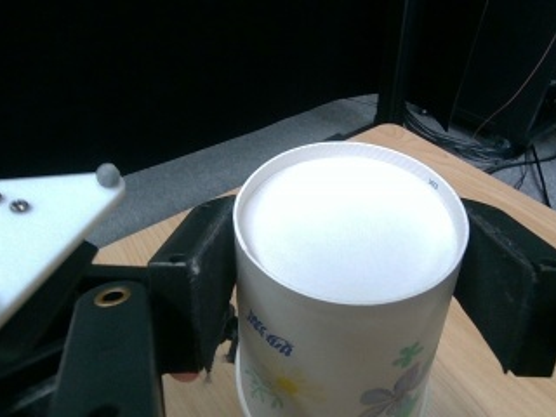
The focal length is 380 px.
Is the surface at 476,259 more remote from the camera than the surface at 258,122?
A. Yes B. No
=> B. No
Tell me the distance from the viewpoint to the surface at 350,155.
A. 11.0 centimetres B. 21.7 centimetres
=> A. 11.0 centimetres
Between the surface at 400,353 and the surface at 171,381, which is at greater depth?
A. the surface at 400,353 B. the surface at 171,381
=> B. the surface at 171,381
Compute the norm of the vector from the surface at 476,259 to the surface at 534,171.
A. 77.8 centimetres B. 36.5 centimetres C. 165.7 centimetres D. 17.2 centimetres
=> C. 165.7 centimetres
